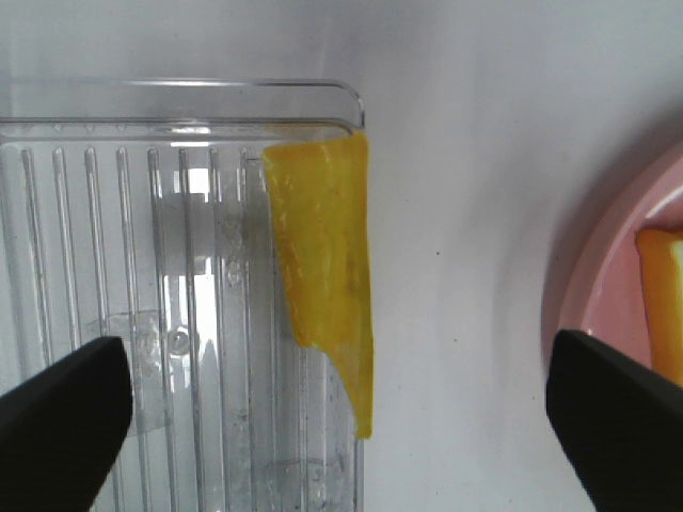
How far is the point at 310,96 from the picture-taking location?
0.204m

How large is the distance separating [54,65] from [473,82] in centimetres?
15.7

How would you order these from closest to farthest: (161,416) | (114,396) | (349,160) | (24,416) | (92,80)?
1. (24,416)
2. (114,396)
3. (349,160)
4. (92,80)
5. (161,416)

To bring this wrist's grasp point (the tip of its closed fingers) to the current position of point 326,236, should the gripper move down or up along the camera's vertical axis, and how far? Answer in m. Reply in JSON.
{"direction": "up", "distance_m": 0.030}

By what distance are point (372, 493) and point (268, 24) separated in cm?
20.3

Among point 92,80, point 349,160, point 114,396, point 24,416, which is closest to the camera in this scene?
point 24,416

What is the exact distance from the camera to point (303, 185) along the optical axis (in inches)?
7.47

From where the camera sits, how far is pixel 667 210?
0.742 ft

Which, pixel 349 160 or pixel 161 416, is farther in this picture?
pixel 161 416

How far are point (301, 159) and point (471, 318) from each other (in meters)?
0.103

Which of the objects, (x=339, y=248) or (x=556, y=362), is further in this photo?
(x=339, y=248)

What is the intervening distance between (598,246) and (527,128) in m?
0.055

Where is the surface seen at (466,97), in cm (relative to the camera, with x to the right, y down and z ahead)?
(5.1, -5.4, 21.3)

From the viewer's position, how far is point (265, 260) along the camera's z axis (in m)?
0.212

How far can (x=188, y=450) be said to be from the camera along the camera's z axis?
0.220 meters

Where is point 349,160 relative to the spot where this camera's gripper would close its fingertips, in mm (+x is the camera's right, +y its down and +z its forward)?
(3, -53, 37)

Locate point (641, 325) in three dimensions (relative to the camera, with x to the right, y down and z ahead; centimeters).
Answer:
(13.4, 4.2, 23.6)

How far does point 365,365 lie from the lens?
14.3 cm

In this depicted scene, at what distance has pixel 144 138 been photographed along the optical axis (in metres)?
0.197

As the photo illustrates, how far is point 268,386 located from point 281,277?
0.155 feet

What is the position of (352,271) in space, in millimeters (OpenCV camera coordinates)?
(4, 12, 162)

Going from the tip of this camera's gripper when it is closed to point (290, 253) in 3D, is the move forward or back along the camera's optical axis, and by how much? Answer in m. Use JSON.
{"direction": "forward", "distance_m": 0.085}

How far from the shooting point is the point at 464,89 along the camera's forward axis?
21.2cm

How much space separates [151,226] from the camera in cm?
20.3

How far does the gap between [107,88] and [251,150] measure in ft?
0.182

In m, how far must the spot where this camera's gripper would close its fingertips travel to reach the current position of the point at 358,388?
0.026

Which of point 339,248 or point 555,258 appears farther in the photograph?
point 555,258
